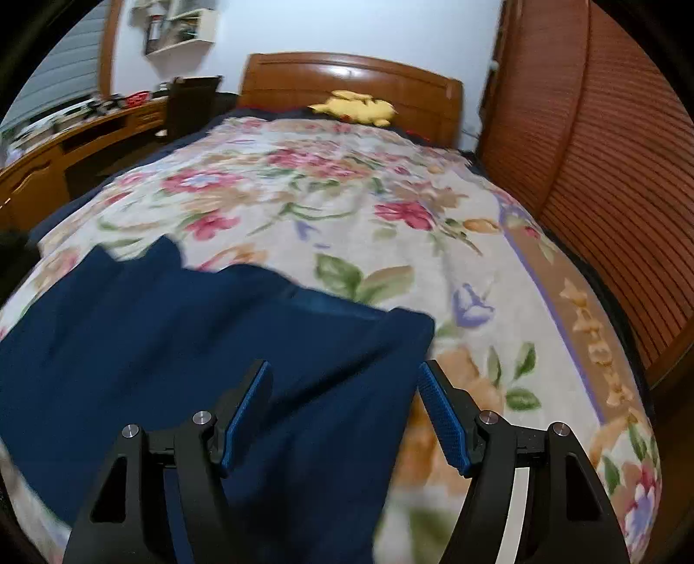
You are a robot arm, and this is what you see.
distance from camera to the spot at pixel column 129, row 282 (centimetres)	19.2
the headboard located at column 347, row 76–the spot at pixel column 332, row 345 distance (centimetres)	174.5
closer to viewer the spot at pixel column 374, row 476 vs the headboard located at column 347, row 76	spot at pixel column 374, row 476
true distance the spot at pixel column 189, row 383 to the spot at pixel column 281, row 247 (centimetres)	18.4
